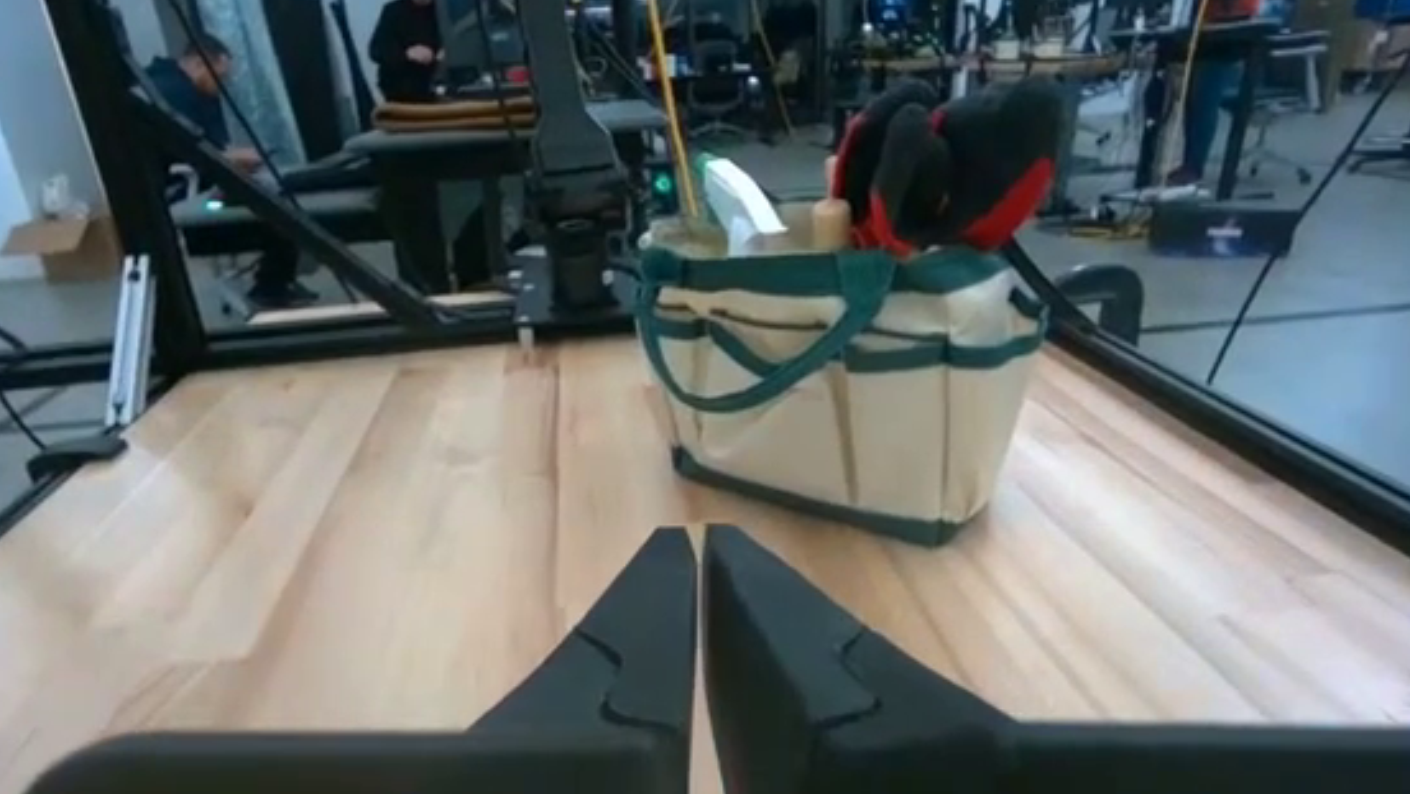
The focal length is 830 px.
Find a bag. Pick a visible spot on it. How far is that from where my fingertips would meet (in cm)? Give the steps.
Where the fingertips would meet: pixel (698, 559), depth ≈ 10.9 cm
Bag: pixel (839, 361), depth ≈ 37.8 cm
Forward = object depth - fingertip depth = 37.8 - 10.9 = 26.9 cm
Right of the fingertips ≈ 9.0 cm
Down from the fingertips ≈ -4.4 cm
Total distance = √(forward² + right² + down²) = √(26.9² + 9.0² + (-4.4)²) = 28.7 cm
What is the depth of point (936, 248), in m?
0.360
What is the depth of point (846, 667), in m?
0.067
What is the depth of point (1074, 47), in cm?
474.8
